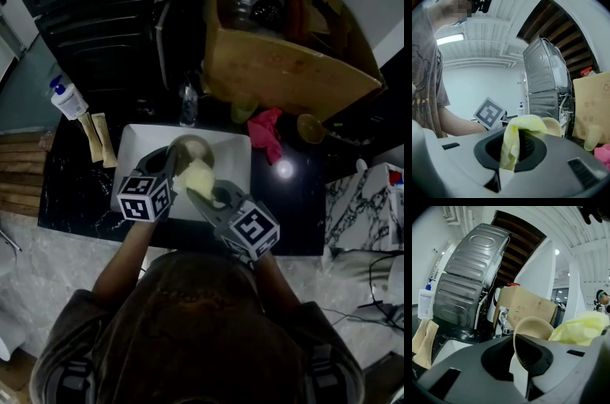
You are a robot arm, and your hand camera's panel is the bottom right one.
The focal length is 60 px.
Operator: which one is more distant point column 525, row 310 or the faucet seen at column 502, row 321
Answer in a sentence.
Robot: Out of point column 525, row 310 and the faucet seen at column 502, row 321, the one further from the camera is point column 525, row 310.
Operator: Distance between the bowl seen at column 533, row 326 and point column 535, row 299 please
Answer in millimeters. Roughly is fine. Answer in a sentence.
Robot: distance from the bowl seen at column 533, row 326 to point column 535, row 299 is roughly 322 mm
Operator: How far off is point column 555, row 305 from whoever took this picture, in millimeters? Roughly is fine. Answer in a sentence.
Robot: The scene depth at point column 555, row 305 is 529 mm.
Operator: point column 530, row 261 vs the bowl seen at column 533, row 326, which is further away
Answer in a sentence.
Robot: Between point column 530, row 261 and the bowl seen at column 533, row 326, the greater distance from the camera belongs to point column 530, row 261.
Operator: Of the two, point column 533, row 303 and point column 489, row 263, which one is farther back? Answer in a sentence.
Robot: Seen from the camera, of point column 533, row 303 and point column 489, row 263 the further one is point column 489, row 263.
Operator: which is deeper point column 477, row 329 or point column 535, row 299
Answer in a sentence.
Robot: Given point column 477, row 329 and point column 535, row 299, the farther one from the lens is point column 535, row 299.
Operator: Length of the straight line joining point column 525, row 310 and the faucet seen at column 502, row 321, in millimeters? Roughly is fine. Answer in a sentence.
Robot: Measured point to point, point column 525, row 310 and the faucet seen at column 502, row 321 are 211 mm apart.
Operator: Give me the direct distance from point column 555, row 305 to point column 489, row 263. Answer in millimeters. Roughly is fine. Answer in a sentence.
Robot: Point column 489, row 263 lies at a distance from point column 555, row 305 of about 815 mm.
